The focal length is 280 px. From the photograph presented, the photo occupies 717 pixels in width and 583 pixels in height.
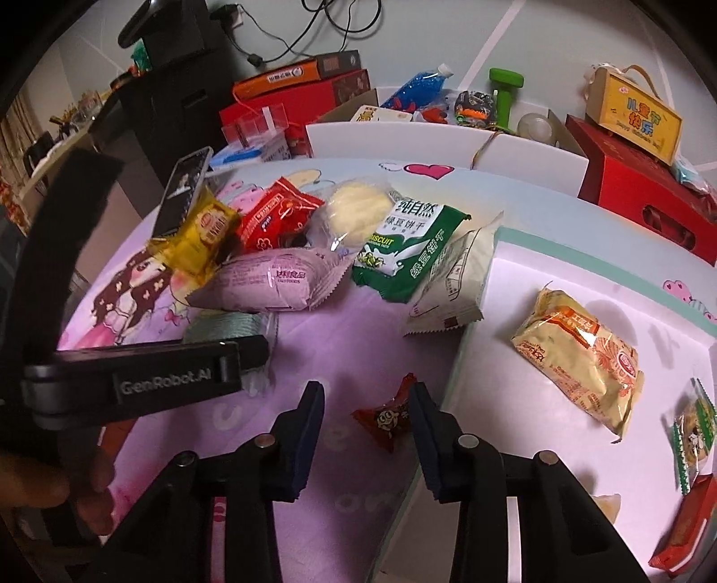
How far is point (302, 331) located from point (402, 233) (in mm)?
93

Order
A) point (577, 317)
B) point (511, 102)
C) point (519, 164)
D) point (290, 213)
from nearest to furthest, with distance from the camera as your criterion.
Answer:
1. point (577, 317)
2. point (290, 213)
3. point (519, 164)
4. point (511, 102)

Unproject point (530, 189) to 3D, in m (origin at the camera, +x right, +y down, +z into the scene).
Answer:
(0.190, -0.145, 0.247)

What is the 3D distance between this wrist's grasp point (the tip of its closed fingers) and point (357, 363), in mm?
36

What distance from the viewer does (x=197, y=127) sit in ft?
1.449

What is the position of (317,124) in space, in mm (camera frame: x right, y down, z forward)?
(-70, -288, 337)

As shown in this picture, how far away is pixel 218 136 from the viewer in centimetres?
49.8

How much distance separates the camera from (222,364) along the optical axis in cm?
9.1

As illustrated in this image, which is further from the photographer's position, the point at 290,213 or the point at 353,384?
the point at 290,213

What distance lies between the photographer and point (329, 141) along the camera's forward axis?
13.90 inches

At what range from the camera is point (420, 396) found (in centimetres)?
10.0

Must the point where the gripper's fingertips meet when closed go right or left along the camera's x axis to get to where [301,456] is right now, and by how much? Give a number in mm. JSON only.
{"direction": "left", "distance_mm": 19}

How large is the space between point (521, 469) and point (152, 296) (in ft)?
1.054

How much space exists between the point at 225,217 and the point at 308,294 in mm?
152

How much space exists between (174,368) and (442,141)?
0.364m

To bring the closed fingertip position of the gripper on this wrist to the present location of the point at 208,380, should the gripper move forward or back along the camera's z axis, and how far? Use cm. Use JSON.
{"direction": "back", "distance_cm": 4.4}

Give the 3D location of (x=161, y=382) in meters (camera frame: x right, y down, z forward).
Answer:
(-0.063, 0.021, 0.068)

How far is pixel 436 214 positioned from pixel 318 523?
0.643 feet

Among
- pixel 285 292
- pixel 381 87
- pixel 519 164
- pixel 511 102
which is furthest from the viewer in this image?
pixel 381 87

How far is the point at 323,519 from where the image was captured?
0.116 metres

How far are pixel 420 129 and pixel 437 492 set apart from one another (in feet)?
1.219

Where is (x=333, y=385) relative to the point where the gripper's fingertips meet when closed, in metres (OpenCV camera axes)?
(-0.019, 0.004, 0.029)

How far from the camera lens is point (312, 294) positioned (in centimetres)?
15.6

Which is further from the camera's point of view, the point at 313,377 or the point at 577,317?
the point at 313,377

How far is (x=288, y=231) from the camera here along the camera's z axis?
202mm

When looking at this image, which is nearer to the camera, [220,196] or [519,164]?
[519,164]

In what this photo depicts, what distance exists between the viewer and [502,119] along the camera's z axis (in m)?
0.405
